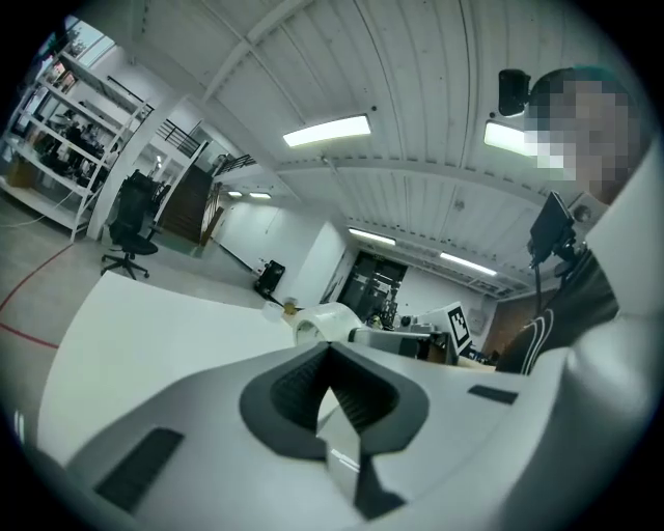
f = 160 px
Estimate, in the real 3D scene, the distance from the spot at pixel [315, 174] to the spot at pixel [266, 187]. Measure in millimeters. 2158 millimeters
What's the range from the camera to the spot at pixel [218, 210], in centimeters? 359.0 centimeters
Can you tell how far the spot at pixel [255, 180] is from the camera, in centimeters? 388.6 centimeters
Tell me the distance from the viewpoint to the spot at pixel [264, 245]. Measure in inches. 154.9 inches
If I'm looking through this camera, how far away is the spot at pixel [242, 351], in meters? 0.406 meters
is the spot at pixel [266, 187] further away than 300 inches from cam nope
